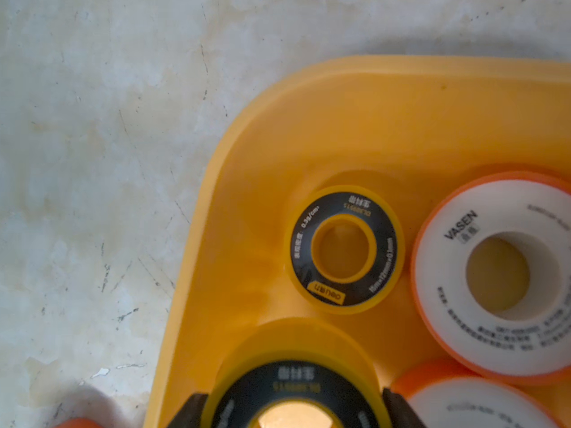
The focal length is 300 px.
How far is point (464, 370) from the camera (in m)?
0.12
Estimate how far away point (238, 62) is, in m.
0.18
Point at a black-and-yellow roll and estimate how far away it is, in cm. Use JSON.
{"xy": [301, 362], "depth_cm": 7.3}
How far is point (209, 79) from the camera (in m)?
0.18
